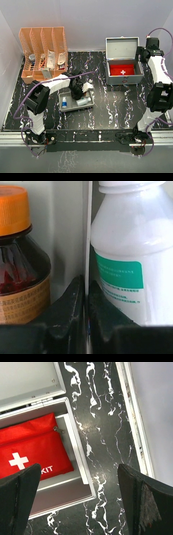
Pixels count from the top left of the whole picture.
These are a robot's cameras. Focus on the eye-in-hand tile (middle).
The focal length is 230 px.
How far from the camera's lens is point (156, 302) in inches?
4.59

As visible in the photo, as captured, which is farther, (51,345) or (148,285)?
(148,285)

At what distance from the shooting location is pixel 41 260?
0.11m

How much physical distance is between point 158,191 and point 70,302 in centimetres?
6.3

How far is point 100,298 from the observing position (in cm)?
10.9

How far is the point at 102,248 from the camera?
0.366 ft

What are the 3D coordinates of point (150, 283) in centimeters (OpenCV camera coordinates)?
(3.0, 0.8, 11.1)

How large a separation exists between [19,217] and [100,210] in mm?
39

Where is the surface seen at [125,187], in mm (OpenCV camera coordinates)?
(17, -35, 100)

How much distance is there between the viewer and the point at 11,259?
0.339 feet

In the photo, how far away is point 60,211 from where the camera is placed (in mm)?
132

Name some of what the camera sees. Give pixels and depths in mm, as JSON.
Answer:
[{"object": "white bottle", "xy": [141, 247], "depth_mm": 103}]

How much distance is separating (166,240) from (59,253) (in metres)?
0.07

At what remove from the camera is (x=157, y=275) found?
109 mm

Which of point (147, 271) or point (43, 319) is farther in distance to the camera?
point (147, 271)

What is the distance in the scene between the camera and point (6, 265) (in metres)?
0.10

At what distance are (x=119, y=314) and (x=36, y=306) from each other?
1.73 inches

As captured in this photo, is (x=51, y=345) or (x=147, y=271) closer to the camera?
(x=51, y=345)
